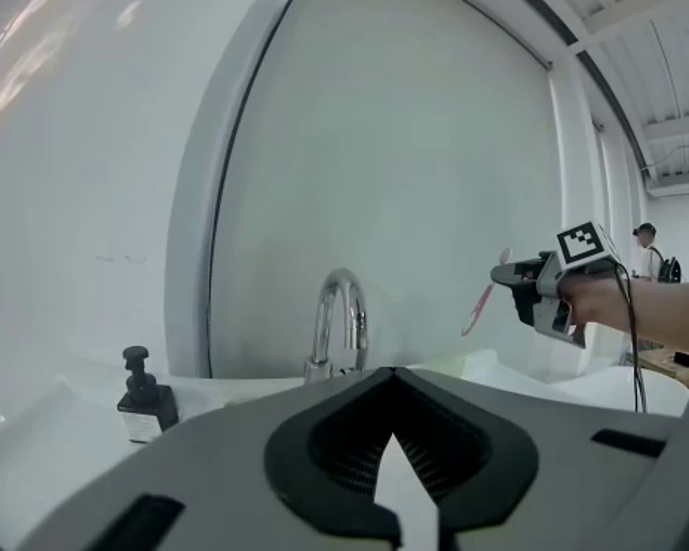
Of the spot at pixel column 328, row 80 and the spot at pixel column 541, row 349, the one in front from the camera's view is the spot at pixel column 328, row 80.
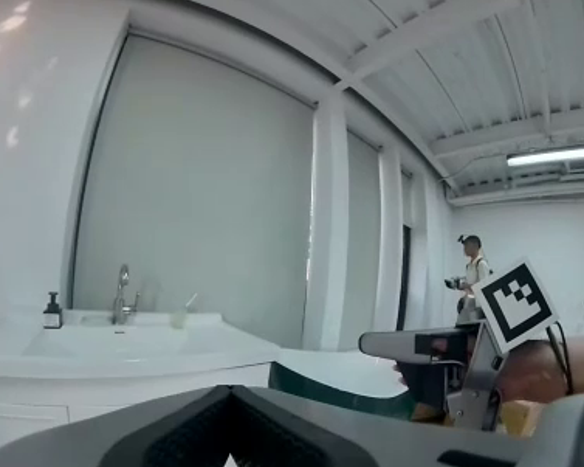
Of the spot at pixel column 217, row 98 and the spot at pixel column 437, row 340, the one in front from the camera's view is the spot at pixel column 437, row 340.
